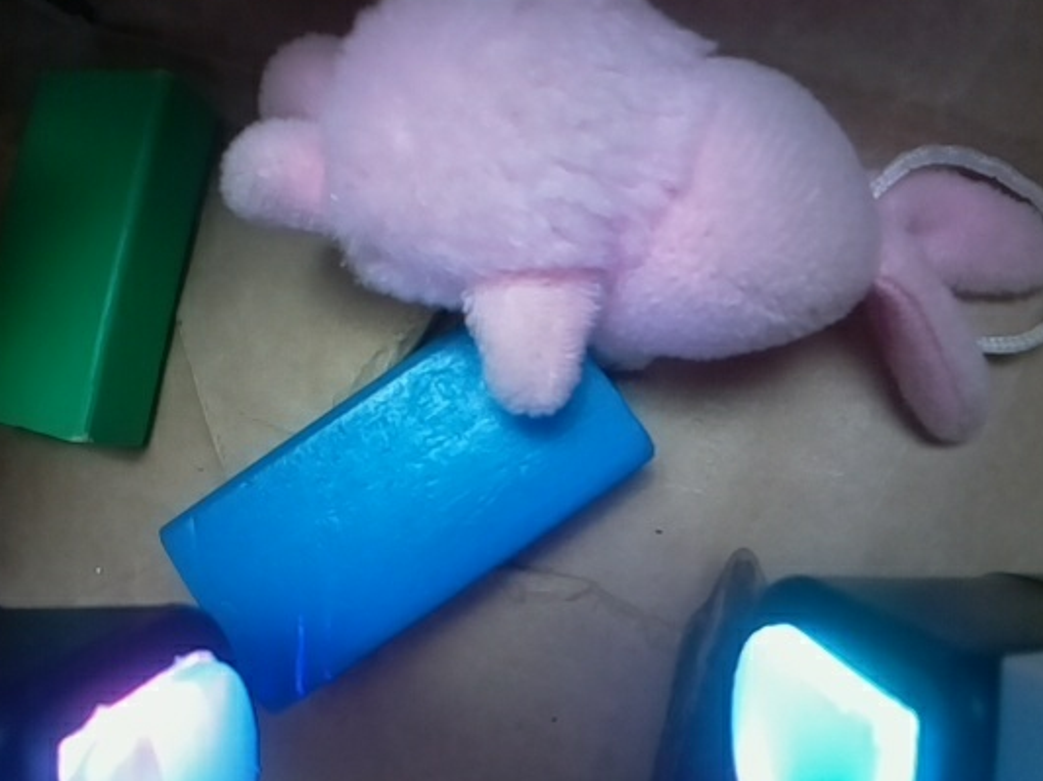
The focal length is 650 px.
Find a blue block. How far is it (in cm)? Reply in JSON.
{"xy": [409, 507], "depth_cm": 8.3}
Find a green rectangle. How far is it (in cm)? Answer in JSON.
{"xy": [79, 253], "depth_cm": 10.2}
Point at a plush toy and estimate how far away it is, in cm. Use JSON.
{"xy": [586, 194], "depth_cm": 6.2}
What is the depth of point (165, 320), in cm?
11.1
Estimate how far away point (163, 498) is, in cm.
11.1
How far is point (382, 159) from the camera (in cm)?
6.5
